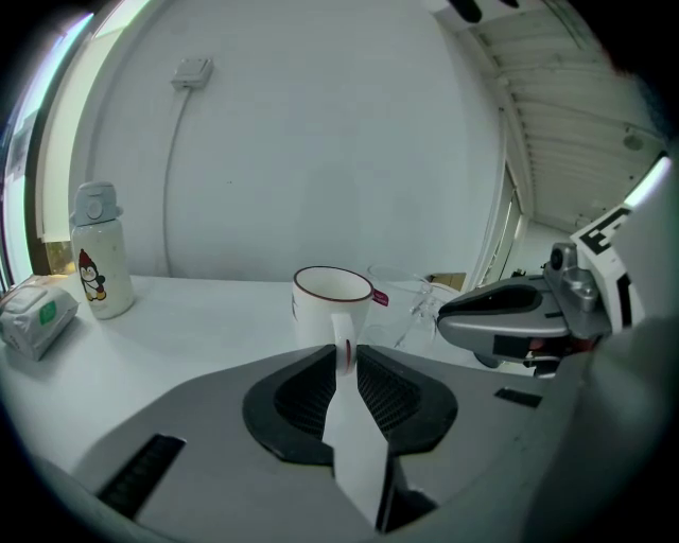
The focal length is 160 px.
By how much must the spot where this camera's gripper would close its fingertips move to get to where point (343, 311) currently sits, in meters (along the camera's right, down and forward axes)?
(-0.007, -0.021, 0.013)

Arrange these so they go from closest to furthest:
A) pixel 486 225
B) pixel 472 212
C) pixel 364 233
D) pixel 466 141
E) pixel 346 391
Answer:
pixel 346 391, pixel 364 233, pixel 466 141, pixel 472 212, pixel 486 225

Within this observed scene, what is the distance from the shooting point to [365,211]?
0.510 m

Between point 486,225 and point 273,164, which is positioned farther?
point 486,225

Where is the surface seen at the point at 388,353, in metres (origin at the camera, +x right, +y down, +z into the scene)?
(0.029, 0.052, 0.090)

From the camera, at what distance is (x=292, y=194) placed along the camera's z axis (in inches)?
15.46

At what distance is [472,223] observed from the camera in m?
0.930

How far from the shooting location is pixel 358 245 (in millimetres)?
545

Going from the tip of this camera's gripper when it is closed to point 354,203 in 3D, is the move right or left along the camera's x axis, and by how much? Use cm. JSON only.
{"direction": "right", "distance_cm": 3.3}

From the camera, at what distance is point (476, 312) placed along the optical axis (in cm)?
10.4

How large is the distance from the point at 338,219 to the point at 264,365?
0.459 m

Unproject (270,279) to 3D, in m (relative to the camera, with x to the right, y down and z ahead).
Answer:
(-0.210, 0.029, 0.444)

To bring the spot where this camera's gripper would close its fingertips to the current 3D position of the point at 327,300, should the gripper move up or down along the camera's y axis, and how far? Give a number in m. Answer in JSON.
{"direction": "up", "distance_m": 0.030}

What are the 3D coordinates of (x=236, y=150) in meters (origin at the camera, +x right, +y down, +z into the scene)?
(-0.253, -0.287, 0.289)

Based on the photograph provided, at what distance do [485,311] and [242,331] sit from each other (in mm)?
266

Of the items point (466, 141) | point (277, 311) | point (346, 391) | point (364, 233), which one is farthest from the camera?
point (466, 141)

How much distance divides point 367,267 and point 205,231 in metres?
0.524

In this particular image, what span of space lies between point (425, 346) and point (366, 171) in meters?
0.497

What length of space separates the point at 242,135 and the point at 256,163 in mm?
83

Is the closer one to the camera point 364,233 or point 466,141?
point 364,233

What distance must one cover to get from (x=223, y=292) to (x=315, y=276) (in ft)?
0.688

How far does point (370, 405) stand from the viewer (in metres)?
0.081

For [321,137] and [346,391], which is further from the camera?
[321,137]

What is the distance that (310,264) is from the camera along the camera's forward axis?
1.600 feet

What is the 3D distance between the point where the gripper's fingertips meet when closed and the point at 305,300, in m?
0.048

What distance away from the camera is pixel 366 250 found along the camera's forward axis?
56.7cm

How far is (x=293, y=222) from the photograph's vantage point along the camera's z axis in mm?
421
